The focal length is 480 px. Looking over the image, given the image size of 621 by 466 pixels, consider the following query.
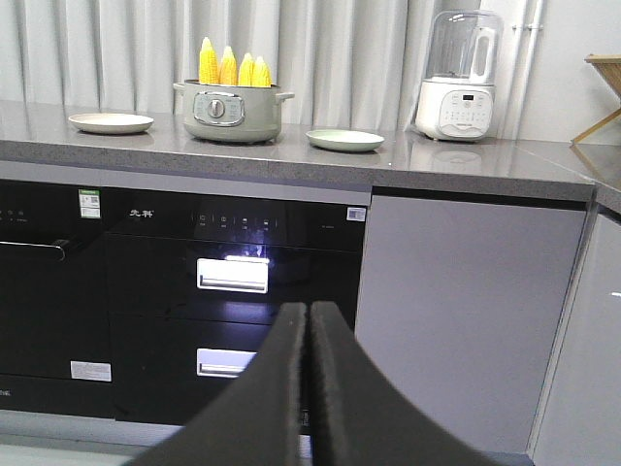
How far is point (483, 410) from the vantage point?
1228mm

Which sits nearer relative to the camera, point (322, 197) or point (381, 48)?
point (322, 197)

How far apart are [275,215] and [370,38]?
77.9cm

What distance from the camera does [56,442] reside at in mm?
1317

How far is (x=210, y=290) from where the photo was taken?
3.746 ft

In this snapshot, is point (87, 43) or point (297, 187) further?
point (87, 43)

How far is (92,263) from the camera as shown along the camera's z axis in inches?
44.37

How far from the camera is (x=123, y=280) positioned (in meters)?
1.14

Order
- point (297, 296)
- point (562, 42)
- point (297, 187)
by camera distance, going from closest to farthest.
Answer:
point (297, 187) < point (297, 296) < point (562, 42)

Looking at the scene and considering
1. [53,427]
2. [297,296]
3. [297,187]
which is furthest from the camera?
[53,427]

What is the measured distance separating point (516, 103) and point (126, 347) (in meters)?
1.37

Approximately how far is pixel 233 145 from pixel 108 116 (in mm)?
369

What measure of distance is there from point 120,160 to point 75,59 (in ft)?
2.58

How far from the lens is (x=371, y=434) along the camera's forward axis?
6.5cm

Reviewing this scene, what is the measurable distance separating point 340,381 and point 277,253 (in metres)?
1.05

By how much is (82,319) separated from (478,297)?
0.94 metres

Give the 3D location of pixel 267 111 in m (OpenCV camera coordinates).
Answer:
(-0.109, -0.273, 1.228)

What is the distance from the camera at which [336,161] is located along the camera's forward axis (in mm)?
1083

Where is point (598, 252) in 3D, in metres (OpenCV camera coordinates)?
(0.594, 0.071, 1.004)

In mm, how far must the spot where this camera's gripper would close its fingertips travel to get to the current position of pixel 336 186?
950

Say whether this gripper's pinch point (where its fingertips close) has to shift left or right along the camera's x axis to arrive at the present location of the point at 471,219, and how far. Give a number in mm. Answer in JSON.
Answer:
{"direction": "right", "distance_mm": 352}

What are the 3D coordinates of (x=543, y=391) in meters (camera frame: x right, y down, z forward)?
(0.570, 0.424, 1.189)

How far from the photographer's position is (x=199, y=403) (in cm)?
126.1

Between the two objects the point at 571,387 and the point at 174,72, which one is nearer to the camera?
the point at 571,387

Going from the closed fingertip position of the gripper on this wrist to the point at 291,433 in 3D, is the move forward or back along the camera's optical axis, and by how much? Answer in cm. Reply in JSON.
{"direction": "back", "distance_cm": 5.5}

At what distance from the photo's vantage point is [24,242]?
1.11 metres

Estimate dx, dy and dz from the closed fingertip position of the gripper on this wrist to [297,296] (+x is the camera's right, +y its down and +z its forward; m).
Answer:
(-0.030, 0.157, 1.033)
